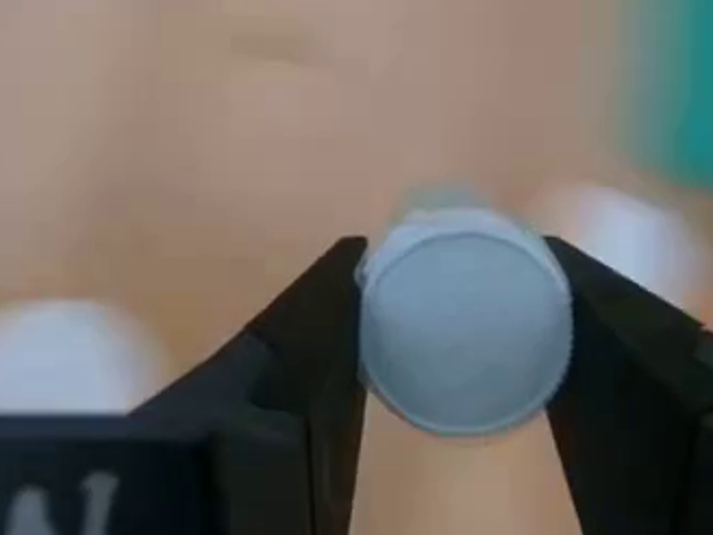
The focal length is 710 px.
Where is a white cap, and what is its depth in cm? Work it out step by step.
Position in the image: (468, 299)
Endpoints: (466, 207), (466, 433)
Size in pixels = 433 - 207 = 226 px
True size: about 2.7 cm
Depth = focal length * true size / size in pixels = 710 * 2.7 / 226 = 8.5 cm
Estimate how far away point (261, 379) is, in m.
0.065
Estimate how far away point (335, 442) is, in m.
0.083
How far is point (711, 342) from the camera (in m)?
0.072
